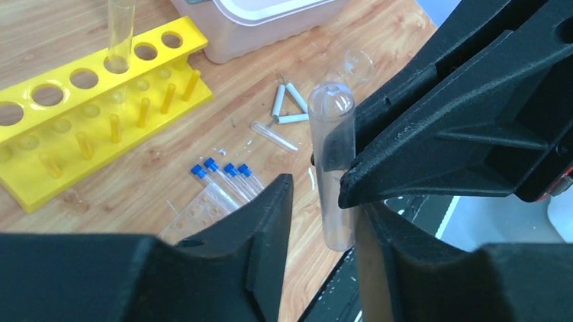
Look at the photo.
[request] To get closer to the white lid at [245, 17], which way should the gripper slide sideways in the camera's view, right or left?
(A) left
(B) right
[reply] A
[request] Judging by the camera image, is 'the gripper is not to the right of the white lid' false or true?
(A) false
(B) true
[reply] A
[request] If you were moving the glossy yellow rack at [65, 130] instead, would you move it right or left, as the camera sees it, to put it dead centre?
(A) left
(B) right
[reply] B
